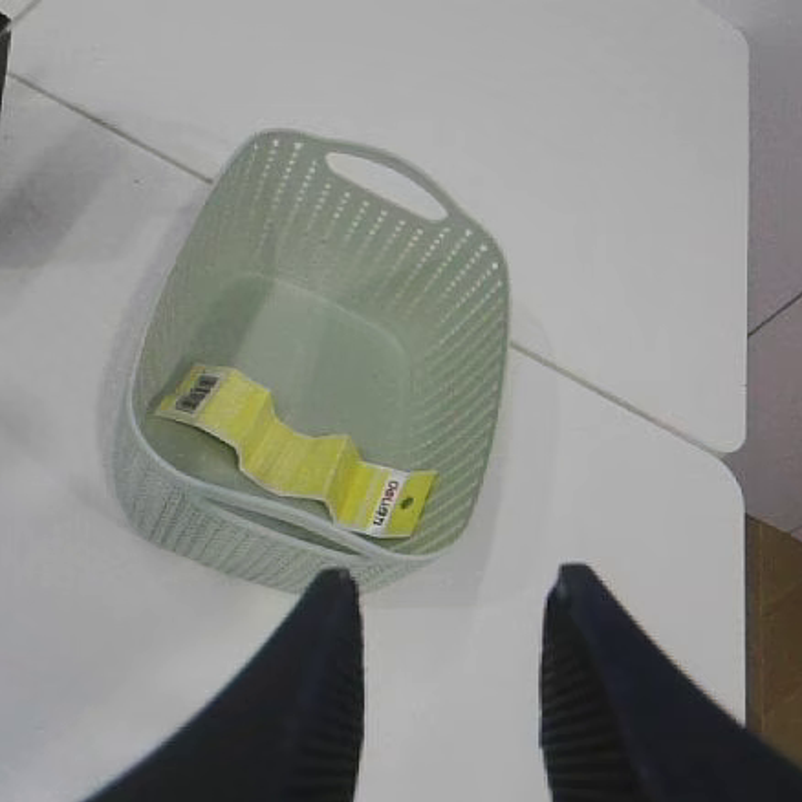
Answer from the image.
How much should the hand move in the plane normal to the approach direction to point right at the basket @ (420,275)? left 0.9 centimetres, down 6.8 centimetres
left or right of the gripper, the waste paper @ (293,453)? left
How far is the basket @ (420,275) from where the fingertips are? roughly 39.0 centimetres
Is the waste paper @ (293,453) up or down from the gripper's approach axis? down
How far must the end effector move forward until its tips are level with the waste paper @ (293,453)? roughly 30.1 centimetres
